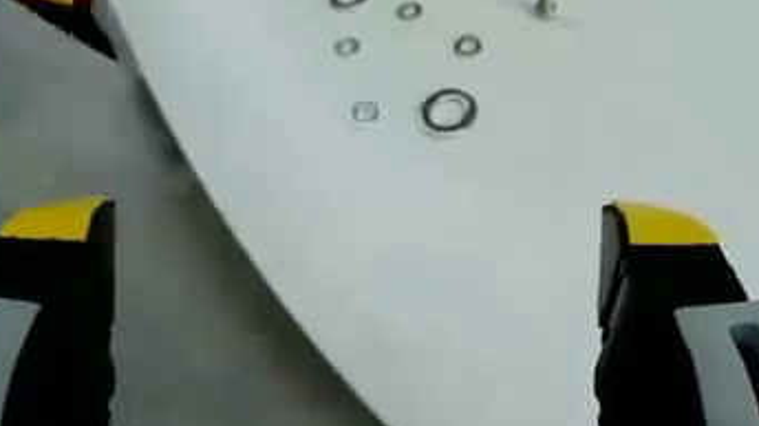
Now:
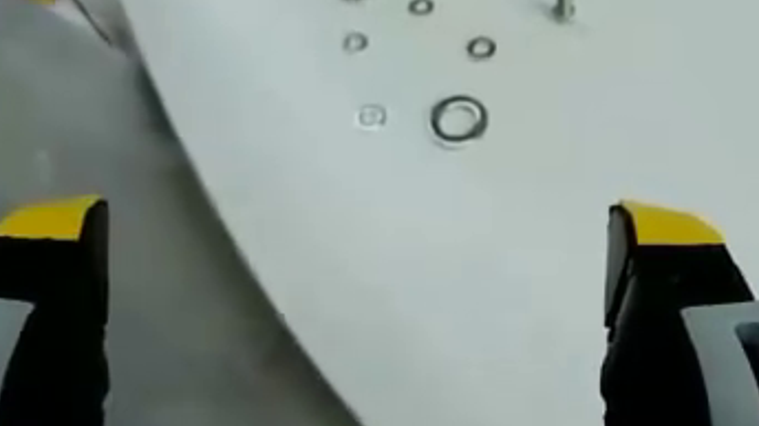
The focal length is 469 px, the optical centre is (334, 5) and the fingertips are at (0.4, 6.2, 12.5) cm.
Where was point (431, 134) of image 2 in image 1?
[423, 126]
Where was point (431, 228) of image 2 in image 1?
[424, 218]
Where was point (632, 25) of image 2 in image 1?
[614, 20]
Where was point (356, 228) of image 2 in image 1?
[349, 221]
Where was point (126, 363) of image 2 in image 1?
[132, 362]
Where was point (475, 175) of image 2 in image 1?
[465, 166]
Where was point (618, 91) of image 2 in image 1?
[603, 83]
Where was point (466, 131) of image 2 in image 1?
[457, 121]
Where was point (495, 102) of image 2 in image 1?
[483, 94]
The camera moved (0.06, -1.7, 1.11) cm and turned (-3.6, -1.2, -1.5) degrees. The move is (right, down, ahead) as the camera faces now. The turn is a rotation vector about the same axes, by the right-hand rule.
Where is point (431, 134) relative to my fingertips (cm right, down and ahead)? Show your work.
Match in image 1: (423, 126)
Lens distortion: small
With the camera's turn undone = (423, 126) rotated by (3.6, 1.2, 1.5) degrees = (429, 98)
Parallax in y = 98 − 134 = -36 px
Pixels from centre = 98 − 5 = 93 px
Depth = (focal length × move down − pixels from centre × move ahead) / parallax = (469 × (-1.7) − 93 × 1.11) / (-36) = (-797.3 − 103.23) / (-36) = -900.53 / (-36) = 25.0 cm
Right of the camera ≈ 5.4 cm
Down from the camera ≈ 7.2 cm
From the fingertips = (right, down, depth) − fingertips = (5.4, 7.2, 25.0) − (0.4, 6.2, 12.5) = (5.0, 1.0, 12.5) cm
If I closed now, would that point be between the fingertips? no
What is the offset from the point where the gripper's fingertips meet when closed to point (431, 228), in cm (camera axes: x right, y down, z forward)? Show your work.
Match in image 1: (424, 218)
Lens distortion: too large to triangulate
Depth by eye ≈ 21.2 cm
Right of the camera ≈ 4.8 cm
Down from the camera ≈ 11.1 cm
From the fingertips = (right, down, depth) − fingertips = (4.8, 11.1, 21.2) − (0.4, 6.2, 12.5) = (4.4, 4.9, 8.7) cm
If I closed now, would that point be between the fingertips? no
